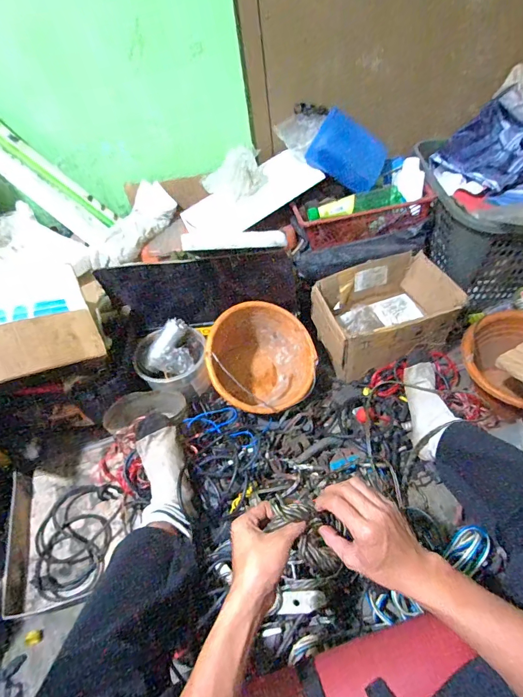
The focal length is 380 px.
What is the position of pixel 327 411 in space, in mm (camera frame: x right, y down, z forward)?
(164, 157, 901)

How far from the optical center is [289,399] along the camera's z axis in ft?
2.749

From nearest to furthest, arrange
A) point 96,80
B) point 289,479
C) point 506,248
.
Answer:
point 289,479
point 506,248
point 96,80

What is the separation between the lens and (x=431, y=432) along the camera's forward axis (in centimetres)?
72.3

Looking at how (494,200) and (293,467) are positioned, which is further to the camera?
(494,200)

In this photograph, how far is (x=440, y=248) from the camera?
3.127 feet

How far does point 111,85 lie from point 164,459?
0.839 m

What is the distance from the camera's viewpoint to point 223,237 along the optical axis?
2.609ft

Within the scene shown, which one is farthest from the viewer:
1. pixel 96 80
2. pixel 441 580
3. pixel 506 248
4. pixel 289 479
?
pixel 96 80

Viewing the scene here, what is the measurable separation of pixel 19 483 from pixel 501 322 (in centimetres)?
117.2

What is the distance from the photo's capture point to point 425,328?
0.838 metres

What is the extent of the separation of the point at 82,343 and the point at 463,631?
28.06 inches

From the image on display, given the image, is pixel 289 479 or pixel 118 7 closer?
pixel 289 479

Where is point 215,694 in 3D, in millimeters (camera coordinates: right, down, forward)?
(-41, 312, 316)

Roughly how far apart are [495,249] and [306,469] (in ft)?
2.118

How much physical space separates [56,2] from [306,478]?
1053mm

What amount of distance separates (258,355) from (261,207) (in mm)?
355

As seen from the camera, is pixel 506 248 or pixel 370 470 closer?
pixel 370 470

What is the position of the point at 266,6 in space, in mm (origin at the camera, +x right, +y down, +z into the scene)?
(16, -722, 879)

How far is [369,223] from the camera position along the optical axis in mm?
947

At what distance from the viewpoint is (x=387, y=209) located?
92.3 cm

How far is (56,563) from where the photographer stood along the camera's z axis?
765mm

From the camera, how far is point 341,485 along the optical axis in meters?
0.414
